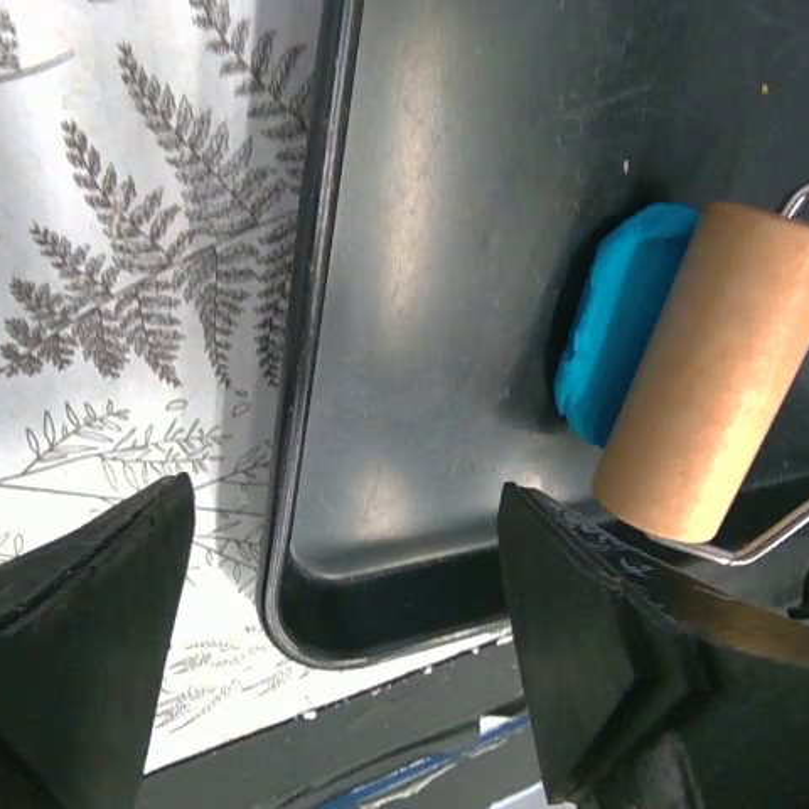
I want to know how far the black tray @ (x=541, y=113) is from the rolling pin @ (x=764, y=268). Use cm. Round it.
7
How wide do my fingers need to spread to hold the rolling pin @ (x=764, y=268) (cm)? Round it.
4
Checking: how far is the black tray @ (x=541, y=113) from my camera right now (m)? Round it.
0.18
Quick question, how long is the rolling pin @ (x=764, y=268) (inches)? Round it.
4
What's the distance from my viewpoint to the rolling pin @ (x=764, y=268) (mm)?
187
